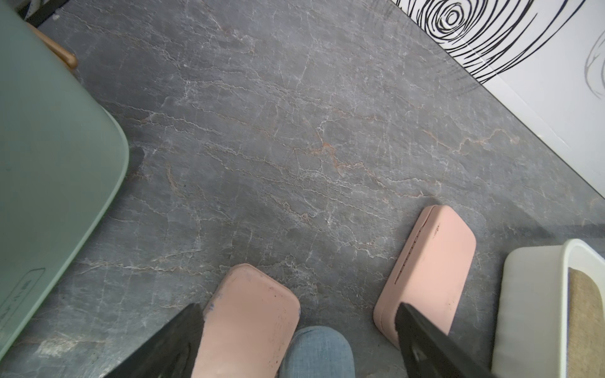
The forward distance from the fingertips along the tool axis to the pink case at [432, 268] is 10.9 centimetres.
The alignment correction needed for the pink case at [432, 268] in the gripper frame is 14.4 centimetres to the right and 8.7 centimetres down.
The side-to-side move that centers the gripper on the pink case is 14.4 centimetres to the right.
